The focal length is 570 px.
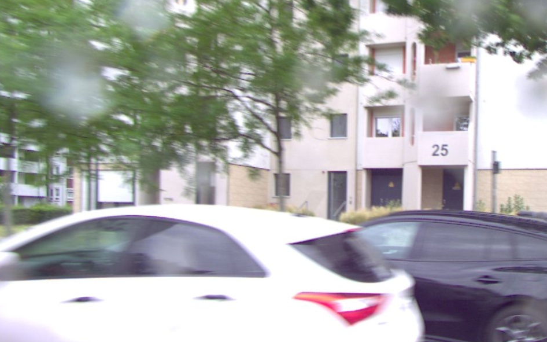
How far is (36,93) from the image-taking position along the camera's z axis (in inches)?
408

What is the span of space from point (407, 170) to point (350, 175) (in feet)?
9.94

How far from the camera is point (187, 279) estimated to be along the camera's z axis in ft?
11.9

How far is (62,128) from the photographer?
12295mm

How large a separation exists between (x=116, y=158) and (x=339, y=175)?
51.7 feet

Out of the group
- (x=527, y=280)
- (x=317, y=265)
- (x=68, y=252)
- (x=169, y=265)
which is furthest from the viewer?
(x=527, y=280)

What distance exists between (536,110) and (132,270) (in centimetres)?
2225

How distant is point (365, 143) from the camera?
25187 mm

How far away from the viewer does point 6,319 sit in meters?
4.11

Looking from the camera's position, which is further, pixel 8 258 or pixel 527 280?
pixel 527 280

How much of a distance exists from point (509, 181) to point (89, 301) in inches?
867

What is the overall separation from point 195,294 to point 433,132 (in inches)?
802

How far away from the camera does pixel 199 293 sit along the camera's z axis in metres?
3.55

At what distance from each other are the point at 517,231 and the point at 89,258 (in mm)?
3850

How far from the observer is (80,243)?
4.02 meters

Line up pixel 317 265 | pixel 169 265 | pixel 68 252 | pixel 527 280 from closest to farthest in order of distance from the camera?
pixel 317 265 → pixel 169 265 → pixel 68 252 → pixel 527 280

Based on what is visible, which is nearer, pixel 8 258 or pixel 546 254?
pixel 8 258

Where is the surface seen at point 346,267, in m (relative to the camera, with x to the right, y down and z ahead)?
(0.48, 0.61, 3.73)

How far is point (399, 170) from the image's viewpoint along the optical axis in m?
25.3

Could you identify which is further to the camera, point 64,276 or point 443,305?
point 443,305

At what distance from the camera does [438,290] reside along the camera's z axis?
551cm

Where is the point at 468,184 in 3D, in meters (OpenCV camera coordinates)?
(7.68, 0.47, 21.94)

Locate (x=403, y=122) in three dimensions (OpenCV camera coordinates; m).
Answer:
(5.81, -2.10, 25.22)
